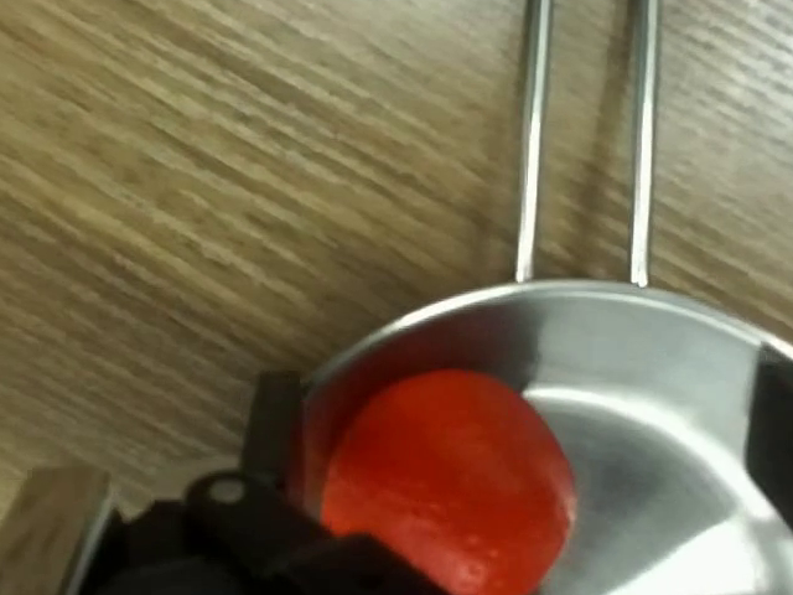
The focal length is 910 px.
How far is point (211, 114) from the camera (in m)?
0.173
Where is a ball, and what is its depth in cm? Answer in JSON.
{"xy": [449, 490], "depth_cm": 16.0}
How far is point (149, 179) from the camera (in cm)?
17.5
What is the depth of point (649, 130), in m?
0.170
